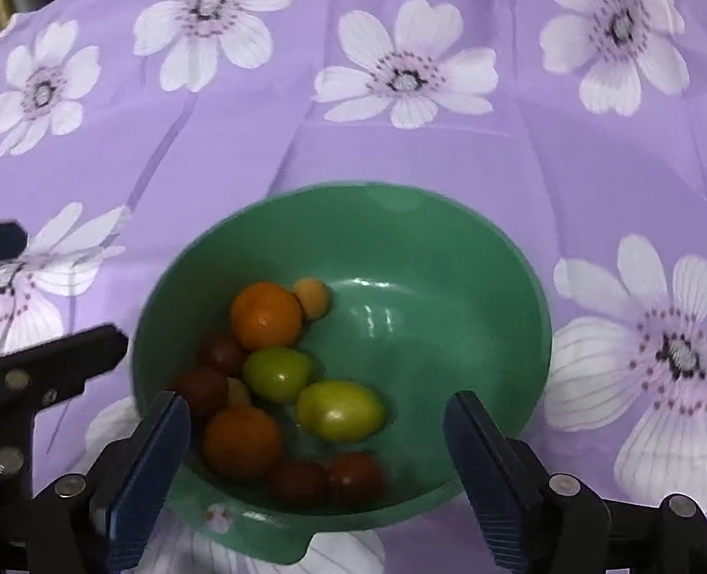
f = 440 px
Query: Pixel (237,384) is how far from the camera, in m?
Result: It's 0.239 m away.
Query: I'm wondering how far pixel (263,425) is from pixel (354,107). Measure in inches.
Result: Somewhere around 15.7 in.
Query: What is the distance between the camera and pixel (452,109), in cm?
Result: Depth: 48.6 cm.
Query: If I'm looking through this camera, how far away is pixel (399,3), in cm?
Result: Maybe 50.2 cm.
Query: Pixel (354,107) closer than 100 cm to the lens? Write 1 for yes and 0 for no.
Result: 1
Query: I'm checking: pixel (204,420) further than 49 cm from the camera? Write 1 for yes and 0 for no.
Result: 0
